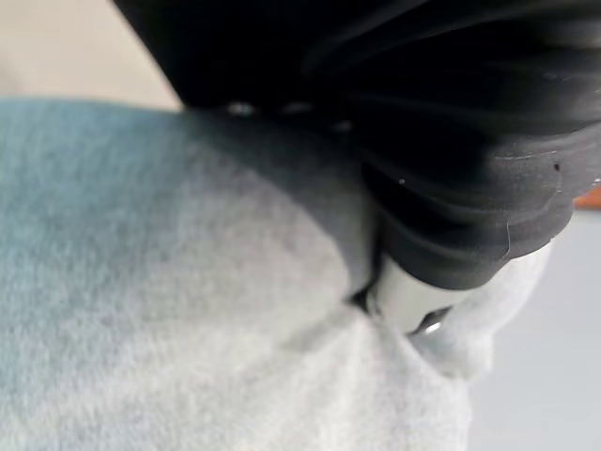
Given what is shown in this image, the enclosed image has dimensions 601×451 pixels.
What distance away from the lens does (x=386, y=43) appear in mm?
60

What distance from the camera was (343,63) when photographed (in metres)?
0.071

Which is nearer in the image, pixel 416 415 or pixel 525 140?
pixel 525 140

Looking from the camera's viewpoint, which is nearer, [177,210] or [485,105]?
[485,105]

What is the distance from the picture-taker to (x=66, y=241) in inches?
3.33

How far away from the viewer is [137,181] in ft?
0.284

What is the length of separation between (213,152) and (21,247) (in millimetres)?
59

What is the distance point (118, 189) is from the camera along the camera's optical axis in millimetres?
86

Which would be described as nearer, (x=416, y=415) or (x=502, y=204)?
(x=502, y=204)

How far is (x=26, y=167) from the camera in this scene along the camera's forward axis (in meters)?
0.080

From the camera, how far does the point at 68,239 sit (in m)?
0.085

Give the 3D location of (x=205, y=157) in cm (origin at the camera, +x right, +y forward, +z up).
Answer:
(-3.0, 8.6, 2.5)

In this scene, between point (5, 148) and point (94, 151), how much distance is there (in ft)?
0.082

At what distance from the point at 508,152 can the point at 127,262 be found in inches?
4.03

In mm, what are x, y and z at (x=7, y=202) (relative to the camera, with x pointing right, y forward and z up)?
(-82, 80, 11)

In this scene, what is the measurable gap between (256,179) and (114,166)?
41mm

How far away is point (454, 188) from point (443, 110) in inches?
0.66

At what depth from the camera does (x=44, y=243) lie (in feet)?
0.272

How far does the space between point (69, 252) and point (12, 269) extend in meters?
0.015

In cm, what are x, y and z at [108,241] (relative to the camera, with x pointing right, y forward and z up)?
(-5.8, 8.7, 0.0)

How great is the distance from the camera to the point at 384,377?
10.0 centimetres
